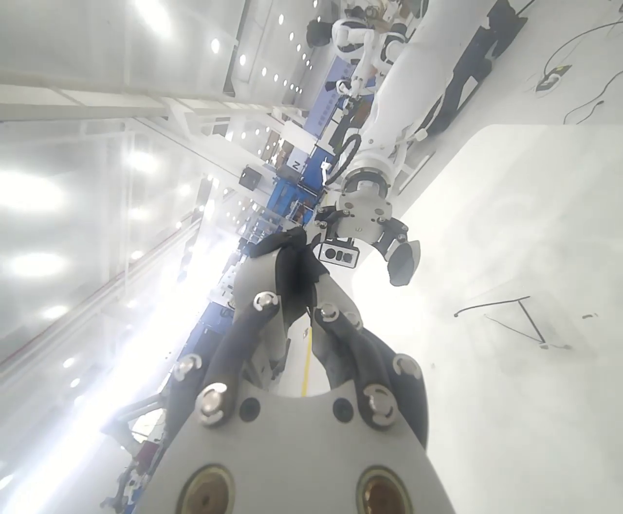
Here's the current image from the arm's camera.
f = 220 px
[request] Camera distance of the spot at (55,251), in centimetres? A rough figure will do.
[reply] 723
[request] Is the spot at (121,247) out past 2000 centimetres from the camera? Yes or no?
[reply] no
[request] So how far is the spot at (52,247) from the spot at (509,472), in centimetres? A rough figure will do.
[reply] 1076
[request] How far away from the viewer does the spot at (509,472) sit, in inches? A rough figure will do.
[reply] 10
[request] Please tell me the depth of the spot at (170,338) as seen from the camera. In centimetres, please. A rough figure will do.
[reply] 908
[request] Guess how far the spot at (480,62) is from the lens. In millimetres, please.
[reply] 1900
